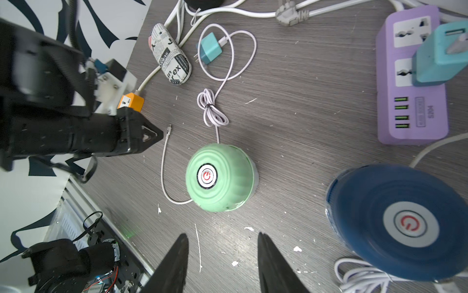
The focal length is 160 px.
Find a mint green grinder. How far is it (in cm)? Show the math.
Position in the image: (221, 174)
Opposite edges: (195, 153), (244, 202)
Span in the image = √((244 - 195)² + (202 - 153)²) = 69 px
Physical span ≈ 8.5 cm
Distance from the camera = focal length · physical span / span in the image = 160 · 8.5 / 69 = 19.7 cm
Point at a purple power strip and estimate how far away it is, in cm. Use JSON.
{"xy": [412, 108], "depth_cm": 19.1}
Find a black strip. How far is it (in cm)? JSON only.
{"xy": [31, 18], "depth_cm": 36.3}
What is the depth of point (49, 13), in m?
0.38
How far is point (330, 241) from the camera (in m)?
0.23
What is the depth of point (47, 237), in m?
0.53
